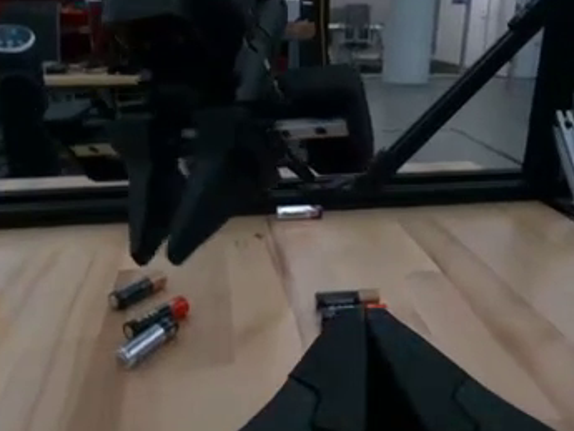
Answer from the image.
(1) Depth of the spot at (173, 360) from the viewer? In centimetres, please. Number only.
Solution: 34.8
(2) How much further away from here is the spot at (34, 2) than the spot at (376, 363)? In centimetres, please. Number only.
Solution: 330.3
(3) The spot at (272, 376) is how far from the camera? In centimetres, please. Number only.
Solution: 33.0
(4) Given 10 cm, is the spot at (200, 167) nearer the camera than that? Return a boolean.
Solution: False
(5) camera to the spot at (20, 54) distance pls
In centimetres, please. Number only.
Solution: 146.5
(6) From where this photo was taken, how far away is the spot at (293, 338)? In centimetres, please. Number only.
Solution: 36.8
